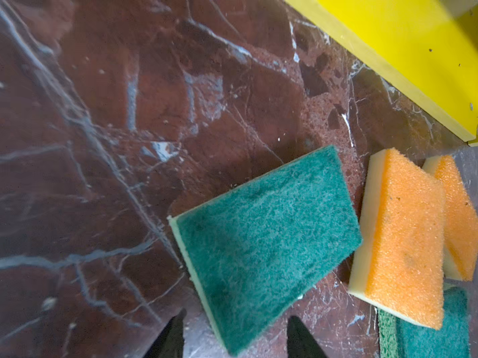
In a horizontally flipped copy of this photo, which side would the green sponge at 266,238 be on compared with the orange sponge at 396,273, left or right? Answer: right
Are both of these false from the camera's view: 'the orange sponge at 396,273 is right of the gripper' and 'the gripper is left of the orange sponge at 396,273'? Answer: no
